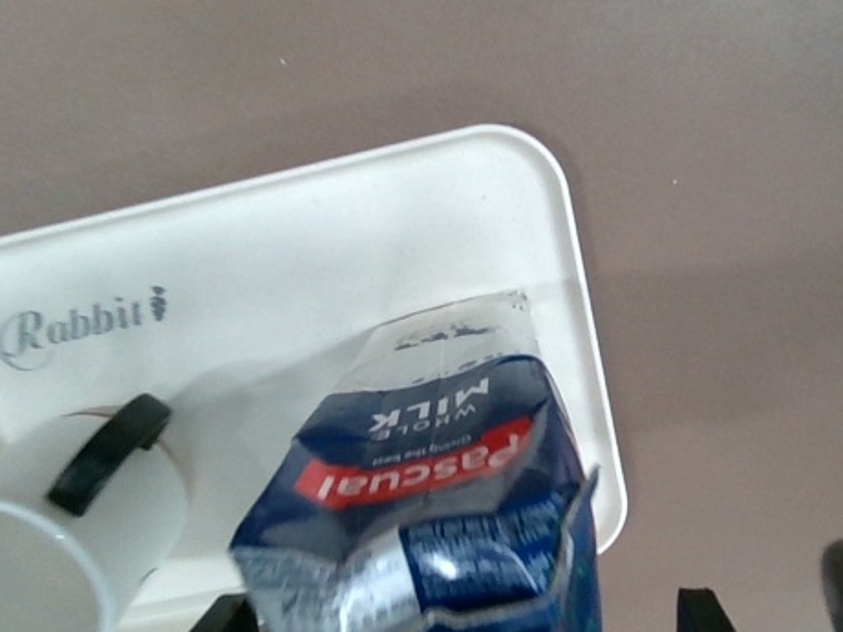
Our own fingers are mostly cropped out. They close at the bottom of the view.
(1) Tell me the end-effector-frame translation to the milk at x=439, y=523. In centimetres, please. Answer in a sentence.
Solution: The fingertips will meet the milk at x=439, y=523 after a gripper-frame move of 0.3 cm left, 3.0 cm up and 3.0 cm back.
